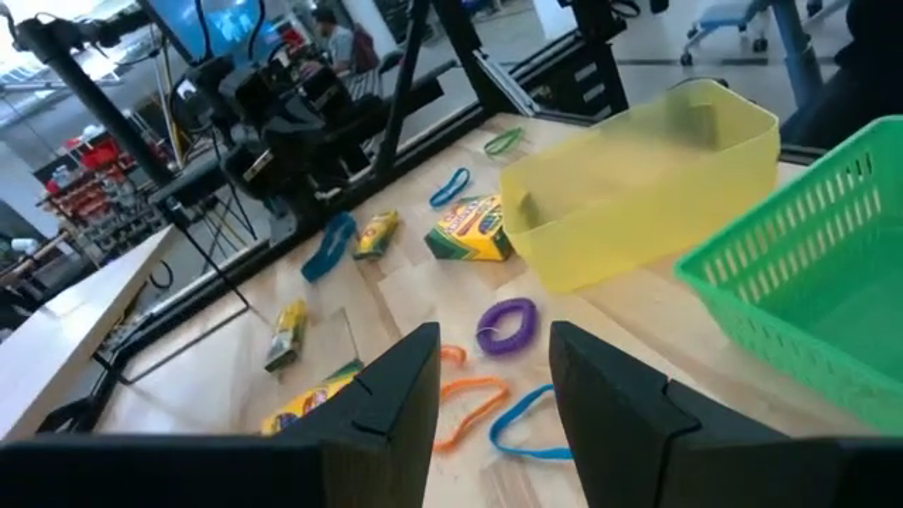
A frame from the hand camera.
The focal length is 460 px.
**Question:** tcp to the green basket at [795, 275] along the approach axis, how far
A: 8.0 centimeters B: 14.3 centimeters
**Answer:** B: 14.3 centimeters

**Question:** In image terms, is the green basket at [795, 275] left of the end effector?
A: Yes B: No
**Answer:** B: No

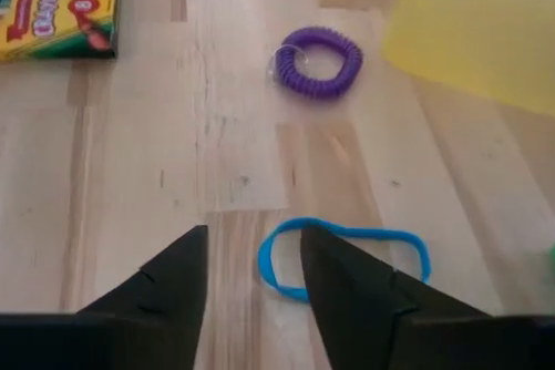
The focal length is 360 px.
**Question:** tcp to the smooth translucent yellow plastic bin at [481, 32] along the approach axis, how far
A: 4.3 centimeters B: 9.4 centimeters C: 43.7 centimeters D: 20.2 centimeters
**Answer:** B: 9.4 centimeters

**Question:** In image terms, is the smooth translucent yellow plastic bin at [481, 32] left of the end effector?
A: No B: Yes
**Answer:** A: No

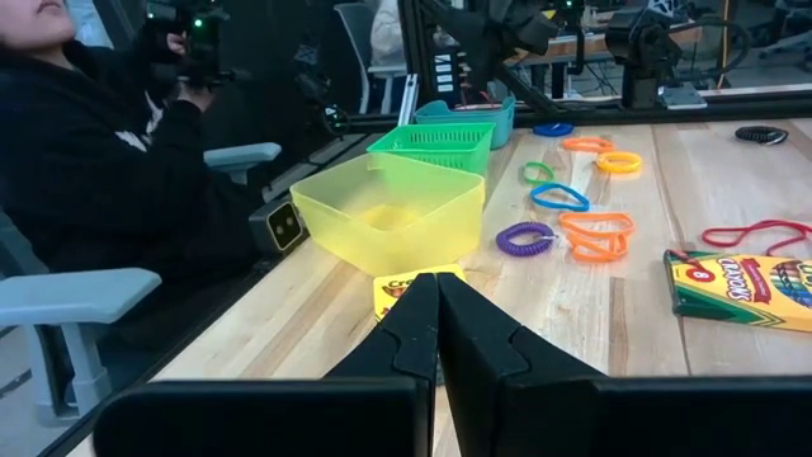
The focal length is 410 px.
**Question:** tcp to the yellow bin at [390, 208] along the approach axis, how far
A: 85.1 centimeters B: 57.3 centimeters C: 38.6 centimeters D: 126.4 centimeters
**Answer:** C: 38.6 centimeters

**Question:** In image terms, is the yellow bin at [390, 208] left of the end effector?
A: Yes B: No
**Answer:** A: Yes

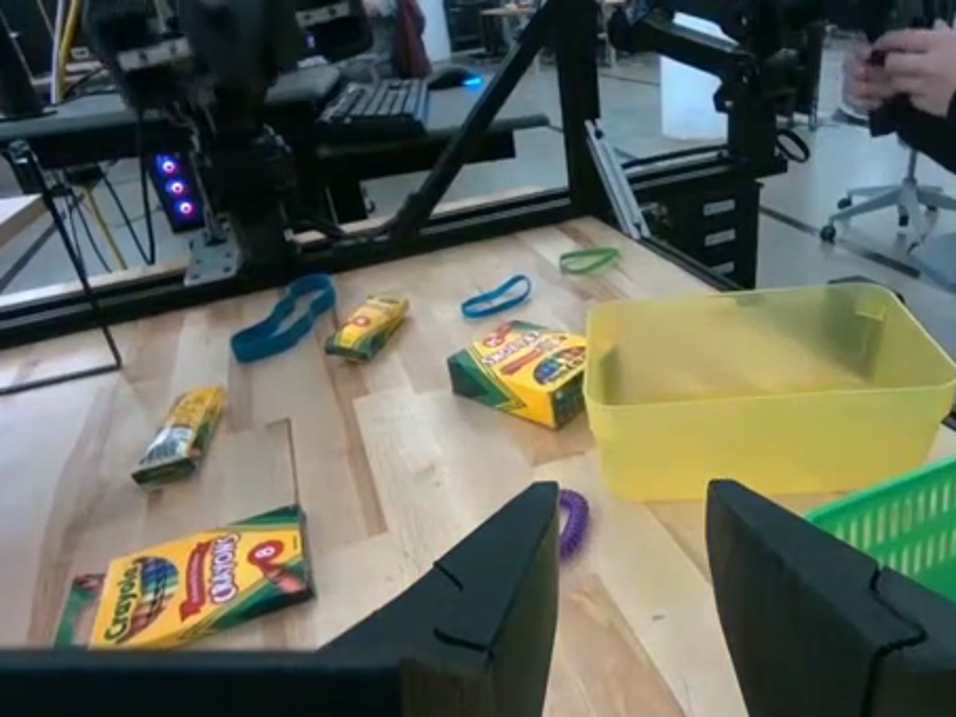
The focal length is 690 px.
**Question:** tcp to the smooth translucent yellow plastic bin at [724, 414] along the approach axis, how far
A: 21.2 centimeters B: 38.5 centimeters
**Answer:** A: 21.2 centimeters

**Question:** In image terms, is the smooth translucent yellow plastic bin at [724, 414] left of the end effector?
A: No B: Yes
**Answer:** A: No

